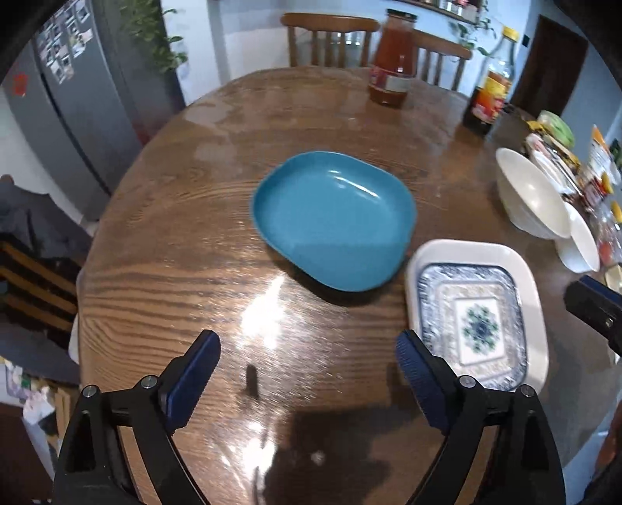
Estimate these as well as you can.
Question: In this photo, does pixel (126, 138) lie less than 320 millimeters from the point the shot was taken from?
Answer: no

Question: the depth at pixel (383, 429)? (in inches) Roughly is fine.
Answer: 5 inches

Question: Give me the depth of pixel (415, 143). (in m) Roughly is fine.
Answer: 0.28 meters

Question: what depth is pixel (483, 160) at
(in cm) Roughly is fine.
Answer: 28 centimeters

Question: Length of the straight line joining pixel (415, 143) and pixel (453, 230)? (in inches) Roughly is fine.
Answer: 6 inches

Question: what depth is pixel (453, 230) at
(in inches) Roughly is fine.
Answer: 8 inches

